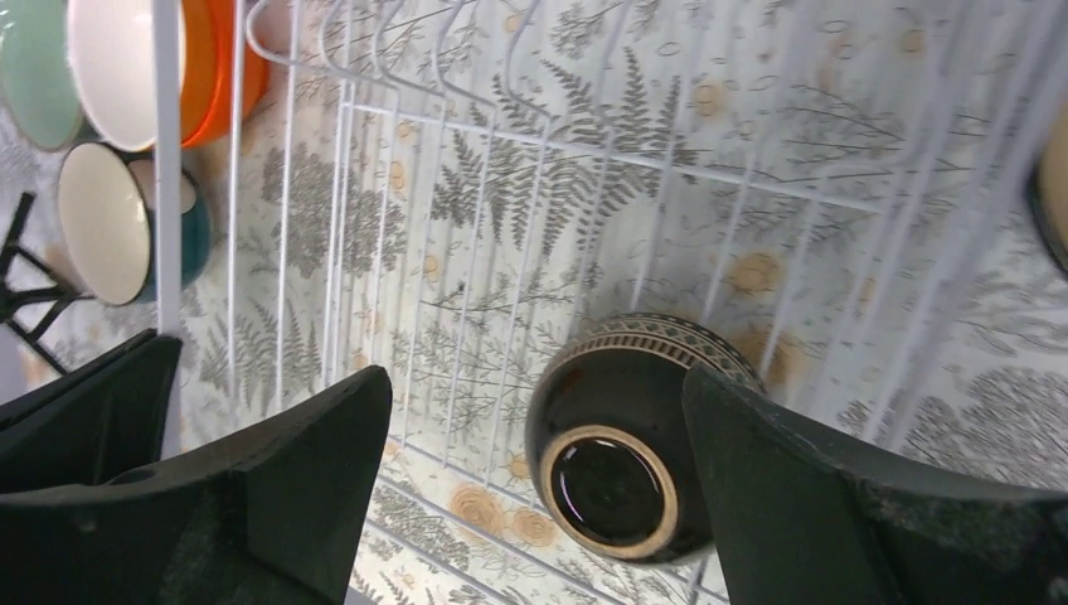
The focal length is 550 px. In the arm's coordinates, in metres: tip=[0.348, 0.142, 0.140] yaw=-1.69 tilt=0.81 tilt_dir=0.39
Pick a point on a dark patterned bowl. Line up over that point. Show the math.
Dark patterned bowl: pixel (610, 454)
Going straight down, the gripper lands at: (646, 309)
Error right in the picture ≈ 0.003 m
Error up in the picture ≈ -0.044 m
Picture right, in the arm's axes = (cos(yaw), sin(yaw)) = (cos(-1.69), sin(-1.69)) = (-0.119, -0.993)
Picture up, in the arm's axes = (-sin(yaw), cos(yaw)) = (0.993, -0.119)
Move = error right × picture right + error up × picture up = 0.003 × (-0.119, -0.993) + (-0.044) × (0.993, -0.119) = (-0.044, 0.002) m
Target = tip + move = (0.348, 0.142) + (-0.044, 0.002) = (0.304, 0.144) m
Length of the move = √((-0.044)² + 0.002²) = 0.044 m
Lined up already (within 0.02 m)? 0.044 ≥ 0.02, so no
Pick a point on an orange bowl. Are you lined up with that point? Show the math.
Orange bowl: pixel (213, 129)
Going straight down, the gripper lands at: (646, 309)
Error right in the picture ≈ -0.259 m
Error up in the picture ≈ 0.091 m
Picture right, in the arm's axes = (cos(yaw), sin(yaw)) = (cos(-1.69), sin(-1.69)) = (-0.119, -0.993)
Picture up, in the arm's axes = (-sin(yaw), cos(yaw)) = (0.993, -0.119)
Move = error right × picture right + error up × picture up = -0.259 × (-0.119, -0.993) + 0.091 × (0.993, -0.119) = (0.121, 0.246) m
Target = tip + move = (0.348, 0.142) + (0.121, 0.246) = (0.469, 0.388) m
Length of the move = √(0.121² + 0.246²) = 0.274 m
Lined up (within 0.02 m)? 0.274 ≥ 0.02, so no
